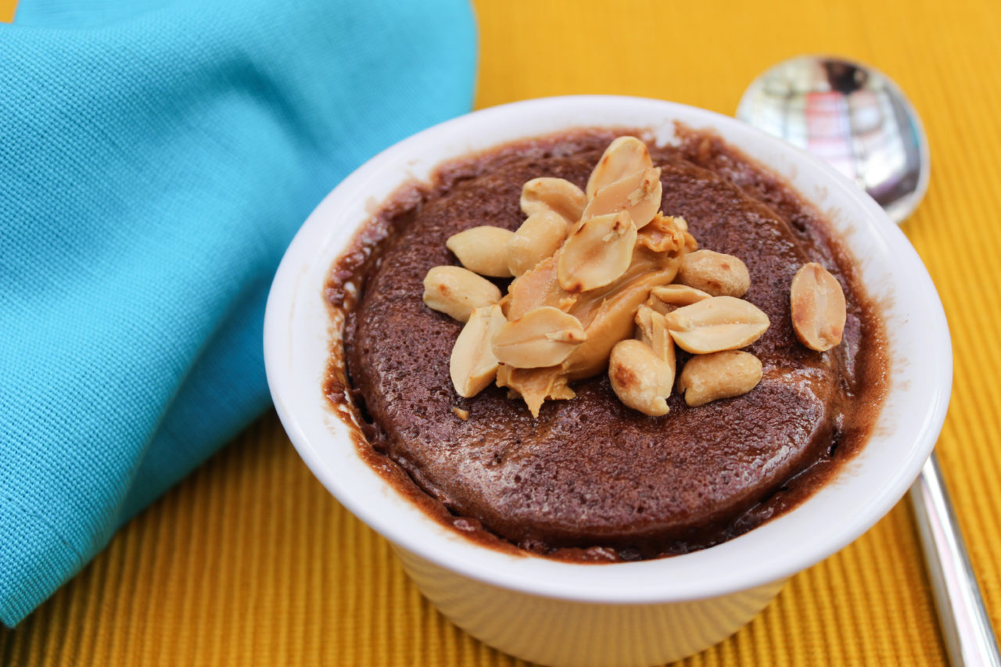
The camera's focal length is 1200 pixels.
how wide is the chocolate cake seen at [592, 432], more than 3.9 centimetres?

Yep.

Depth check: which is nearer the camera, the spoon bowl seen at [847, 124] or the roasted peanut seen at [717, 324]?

The roasted peanut.

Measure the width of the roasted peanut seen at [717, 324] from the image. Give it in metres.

~0.007 metres.

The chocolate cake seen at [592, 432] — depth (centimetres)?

~15.7 centimetres.

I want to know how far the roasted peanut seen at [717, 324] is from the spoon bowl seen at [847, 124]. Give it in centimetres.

~10.3 centimetres.

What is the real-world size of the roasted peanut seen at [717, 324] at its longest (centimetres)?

~1.3 centimetres.

